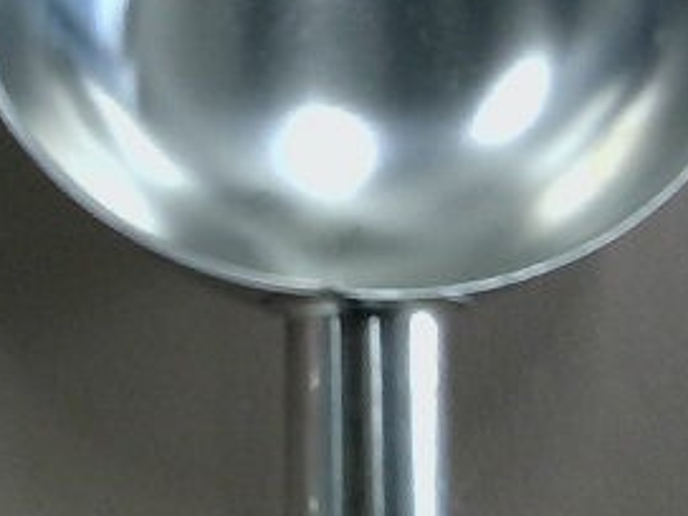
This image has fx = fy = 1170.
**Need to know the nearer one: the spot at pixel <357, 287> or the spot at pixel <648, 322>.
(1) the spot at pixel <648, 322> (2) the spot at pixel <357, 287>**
2

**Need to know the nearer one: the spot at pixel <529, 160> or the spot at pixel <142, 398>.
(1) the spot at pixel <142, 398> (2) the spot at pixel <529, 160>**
2

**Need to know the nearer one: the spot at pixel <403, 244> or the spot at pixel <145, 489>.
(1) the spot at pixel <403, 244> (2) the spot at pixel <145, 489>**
1

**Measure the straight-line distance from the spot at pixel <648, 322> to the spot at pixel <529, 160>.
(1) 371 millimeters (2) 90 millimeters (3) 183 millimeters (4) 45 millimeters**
4

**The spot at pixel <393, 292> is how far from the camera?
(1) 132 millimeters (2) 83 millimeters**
1

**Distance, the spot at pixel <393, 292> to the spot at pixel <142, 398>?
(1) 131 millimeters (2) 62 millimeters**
2

